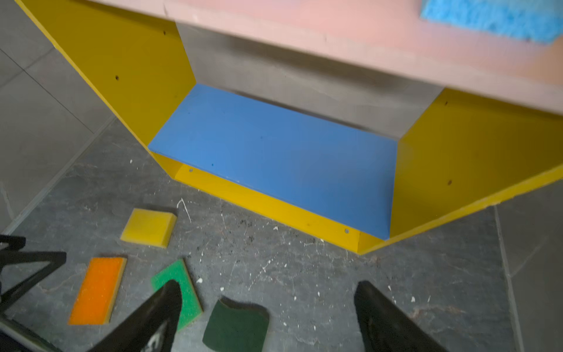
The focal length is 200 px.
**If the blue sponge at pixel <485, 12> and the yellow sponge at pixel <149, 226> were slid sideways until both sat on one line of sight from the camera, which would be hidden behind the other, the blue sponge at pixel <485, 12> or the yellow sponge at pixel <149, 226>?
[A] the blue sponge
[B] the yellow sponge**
B

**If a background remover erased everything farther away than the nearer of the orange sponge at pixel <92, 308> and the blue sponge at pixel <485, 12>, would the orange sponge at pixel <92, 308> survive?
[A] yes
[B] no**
B

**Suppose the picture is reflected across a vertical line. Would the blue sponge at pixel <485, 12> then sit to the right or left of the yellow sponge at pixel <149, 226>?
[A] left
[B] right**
A

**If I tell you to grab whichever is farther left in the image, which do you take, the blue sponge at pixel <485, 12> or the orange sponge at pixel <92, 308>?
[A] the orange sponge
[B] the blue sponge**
A

